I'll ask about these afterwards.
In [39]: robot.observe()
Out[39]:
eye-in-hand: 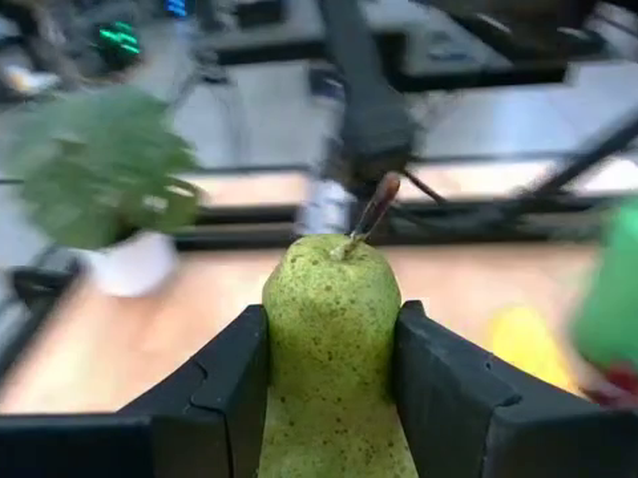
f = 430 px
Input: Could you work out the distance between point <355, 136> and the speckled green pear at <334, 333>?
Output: Approximately 366 millimeters
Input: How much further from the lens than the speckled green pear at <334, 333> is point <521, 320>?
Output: Approximately 264 millimeters
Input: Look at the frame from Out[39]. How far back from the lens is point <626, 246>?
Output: Approximately 305 millimeters
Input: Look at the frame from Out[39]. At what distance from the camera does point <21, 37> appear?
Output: Approximately 3619 millimeters
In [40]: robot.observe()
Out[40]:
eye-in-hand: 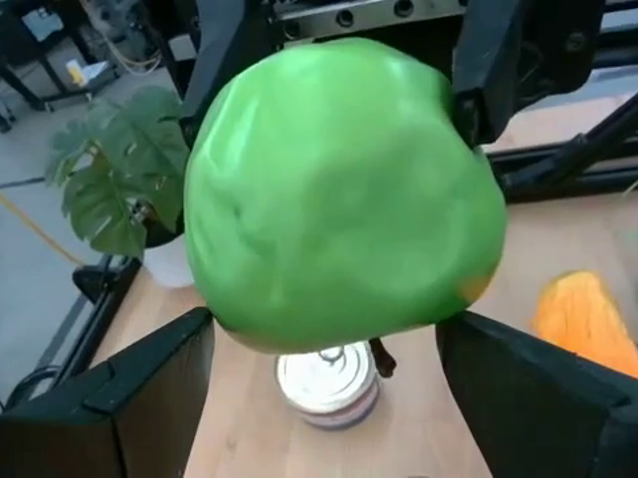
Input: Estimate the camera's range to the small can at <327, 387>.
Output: Approximately 330 millimeters
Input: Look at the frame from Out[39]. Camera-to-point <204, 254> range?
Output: Approximately 526 millimeters
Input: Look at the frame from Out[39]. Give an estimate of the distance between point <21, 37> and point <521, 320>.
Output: Approximately 4691 millimeters
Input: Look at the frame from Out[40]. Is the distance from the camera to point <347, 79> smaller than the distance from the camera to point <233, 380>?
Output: Yes
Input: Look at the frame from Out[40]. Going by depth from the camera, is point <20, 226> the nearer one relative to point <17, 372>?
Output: No
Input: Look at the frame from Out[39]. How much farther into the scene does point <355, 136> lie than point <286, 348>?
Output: Approximately 340 millimeters
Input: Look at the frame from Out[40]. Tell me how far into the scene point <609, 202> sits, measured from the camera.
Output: Approximately 443 millimeters
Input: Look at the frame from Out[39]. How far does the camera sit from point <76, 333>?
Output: Approximately 438 millimeters
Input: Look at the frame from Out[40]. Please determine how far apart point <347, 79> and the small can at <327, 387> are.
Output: Approximately 288 millimeters
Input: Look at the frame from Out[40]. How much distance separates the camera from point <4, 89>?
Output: Approximately 4003 millimeters
